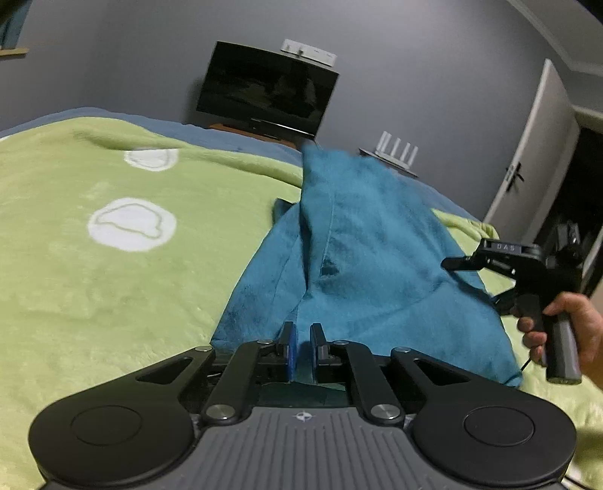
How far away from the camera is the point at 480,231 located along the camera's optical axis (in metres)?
0.671

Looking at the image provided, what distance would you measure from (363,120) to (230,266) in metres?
1.844

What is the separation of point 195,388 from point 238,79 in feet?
6.161

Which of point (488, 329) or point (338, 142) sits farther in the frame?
point (338, 142)

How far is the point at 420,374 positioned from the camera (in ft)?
0.247

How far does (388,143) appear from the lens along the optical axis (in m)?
1.853

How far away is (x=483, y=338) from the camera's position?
0.688 feet

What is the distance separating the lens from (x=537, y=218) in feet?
6.715

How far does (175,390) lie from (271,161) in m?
0.592

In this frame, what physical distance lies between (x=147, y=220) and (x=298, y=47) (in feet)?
6.143

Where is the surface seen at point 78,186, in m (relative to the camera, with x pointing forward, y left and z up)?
(0.301, 0.335, 0.107)

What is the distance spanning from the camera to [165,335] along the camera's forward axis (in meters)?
0.197

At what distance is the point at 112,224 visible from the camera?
0.277 metres

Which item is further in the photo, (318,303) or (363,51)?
(363,51)

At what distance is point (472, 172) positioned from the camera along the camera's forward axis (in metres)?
1.939

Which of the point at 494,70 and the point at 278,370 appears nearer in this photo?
the point at 278,370

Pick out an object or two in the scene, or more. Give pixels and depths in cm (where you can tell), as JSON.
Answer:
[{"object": "green blanket", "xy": [113, 282], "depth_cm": 21.4}, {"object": "dark television", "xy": [264, 98], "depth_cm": 156.5}, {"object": "white door", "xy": [528, 150], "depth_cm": 157.3}, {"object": "white router", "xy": [398, 145], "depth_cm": 185.8}, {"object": "teal garment", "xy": [369, 245]}]

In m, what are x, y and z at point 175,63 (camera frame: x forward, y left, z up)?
(1.459, 0.917, 1.381)
